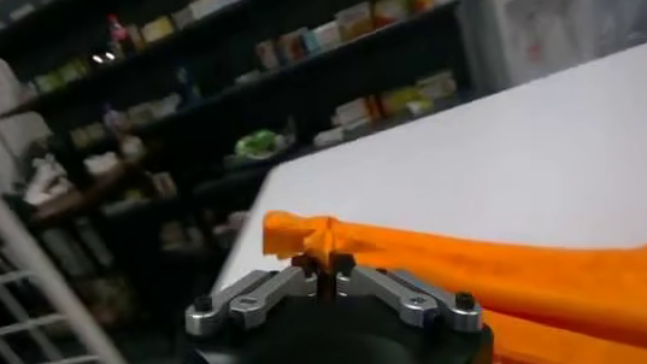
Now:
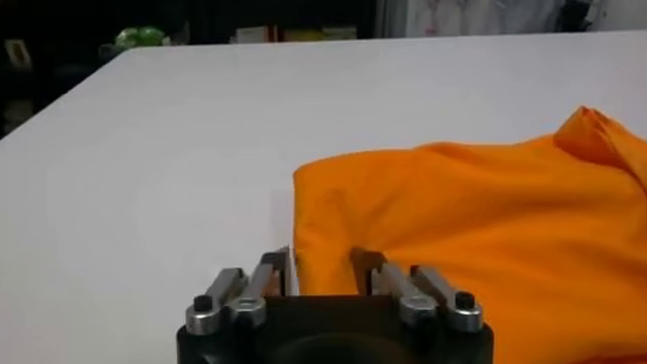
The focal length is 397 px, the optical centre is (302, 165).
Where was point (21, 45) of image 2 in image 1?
[166, 177]
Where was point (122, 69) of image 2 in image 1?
[278, 189]
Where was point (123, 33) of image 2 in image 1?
[240, 142]
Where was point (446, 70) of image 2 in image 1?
[601, 105]
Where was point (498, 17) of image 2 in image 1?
[608, 5]
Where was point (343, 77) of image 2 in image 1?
[491, 144]
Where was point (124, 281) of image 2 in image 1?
out of view
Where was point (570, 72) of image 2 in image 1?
out of view
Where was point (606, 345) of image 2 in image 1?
out of view
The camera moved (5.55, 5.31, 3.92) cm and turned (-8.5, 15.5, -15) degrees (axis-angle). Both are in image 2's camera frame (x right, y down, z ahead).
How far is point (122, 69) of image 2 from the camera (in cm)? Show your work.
Same point in image 1: (278, 189)
Lens distortion: small
Corrected for the turn = (278, 189) rotated by (8.5, -15.5, 15) degrees = (169, 108)
Parallax in x = 169 - 122 = 47 px
Pixels from centre = 169 - 302 = -133 px
Depth = (focal length × move right - pixels from centre × move ahead) / parallax = (397 × 5.55 - (-133) × 3.92) / 47 = (2203.35 - (-521.36)) / 47 = 2724.71 / 47 = 58.0 cm
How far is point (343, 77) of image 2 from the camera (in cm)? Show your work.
Same point in image 1: (491, 144)
Lens distortion: small
Corrected for the turn = (491, 144) rotated by (8.5, -15.5, 15) degrees = (380, 122)
Parallax in y = 122 - 77 = 45 px
Pixels from centre = 122 - 165 = -43 px
Depth = (focal length × move down - pixels from centre × move ahead) / parallax = (397 × 5.31 - (-43) × 3.92) / 45 = (2108.07 - (-168.56)) / 45 = 2276.63 / 45 = 50.6 cm
